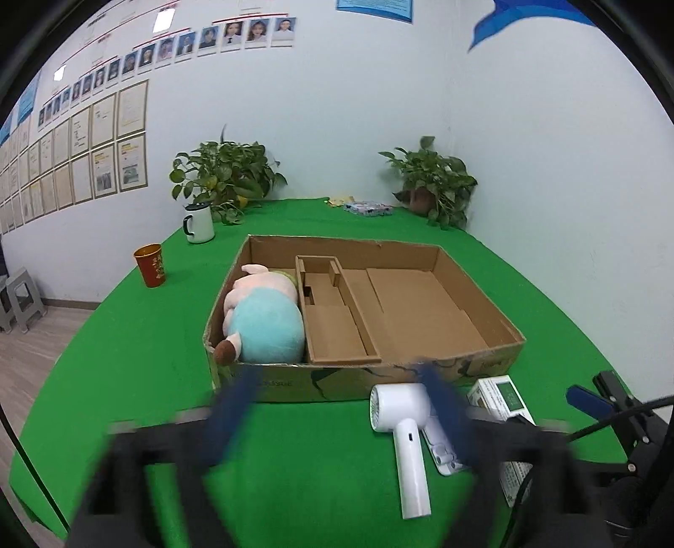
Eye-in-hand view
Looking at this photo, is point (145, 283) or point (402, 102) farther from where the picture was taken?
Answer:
point (402, 102)
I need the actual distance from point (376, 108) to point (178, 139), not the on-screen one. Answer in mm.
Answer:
1054mm
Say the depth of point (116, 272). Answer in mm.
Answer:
1338mm
